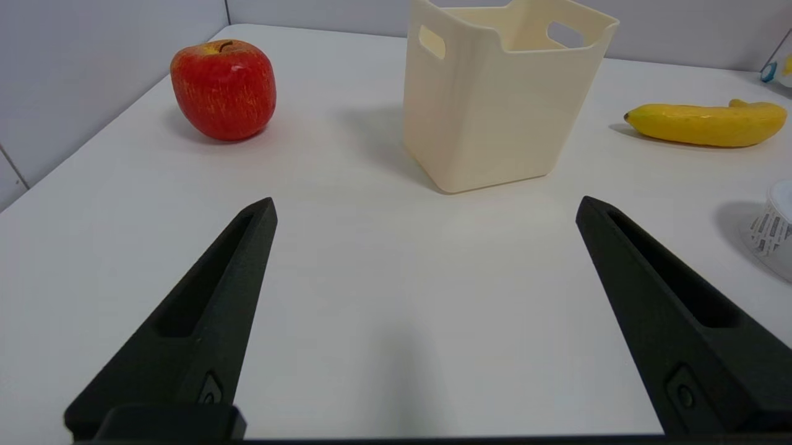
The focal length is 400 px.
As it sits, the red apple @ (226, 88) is three inches tall.
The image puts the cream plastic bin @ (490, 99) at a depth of ten inches.
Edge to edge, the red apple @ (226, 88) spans three inches.
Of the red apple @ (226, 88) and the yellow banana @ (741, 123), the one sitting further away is the yellow banana.
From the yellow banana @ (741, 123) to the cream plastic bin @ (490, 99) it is twelve inches.
